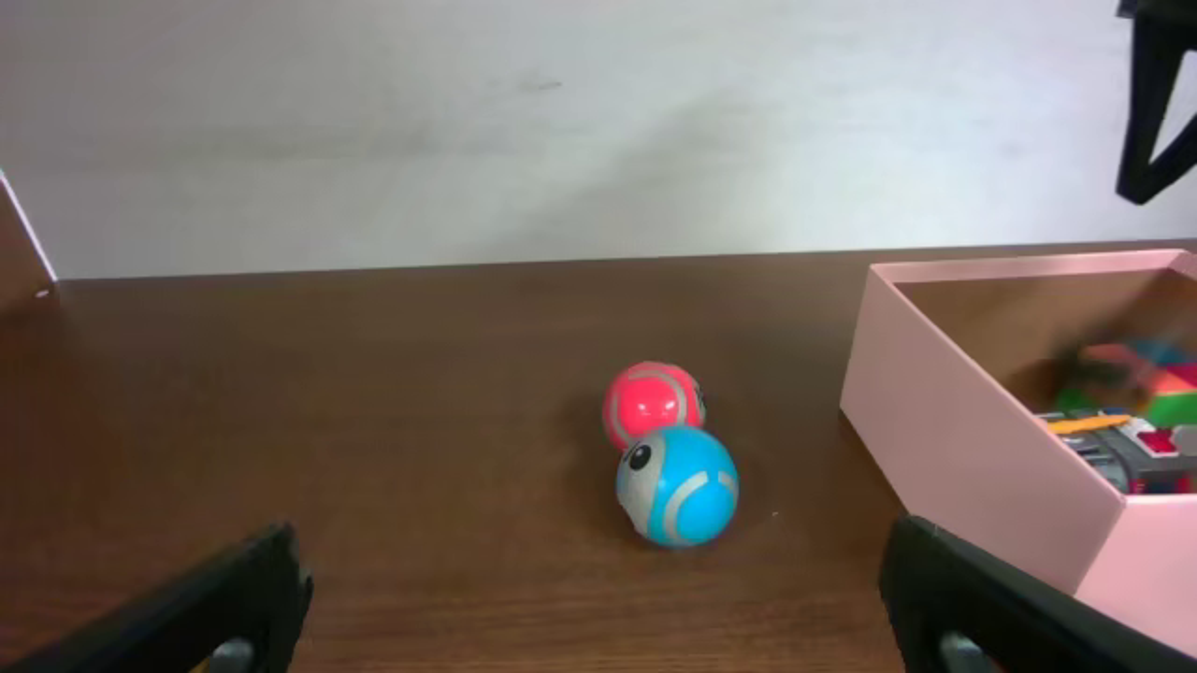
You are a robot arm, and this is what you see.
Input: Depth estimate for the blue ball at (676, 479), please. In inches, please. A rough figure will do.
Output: Around 11 in.
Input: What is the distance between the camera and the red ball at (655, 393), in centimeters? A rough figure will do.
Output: About 33 cm from the camera.
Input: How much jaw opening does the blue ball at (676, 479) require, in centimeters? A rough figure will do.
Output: Best guess: 6 cm.
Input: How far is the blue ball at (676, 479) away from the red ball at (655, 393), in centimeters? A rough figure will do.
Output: 7 cm
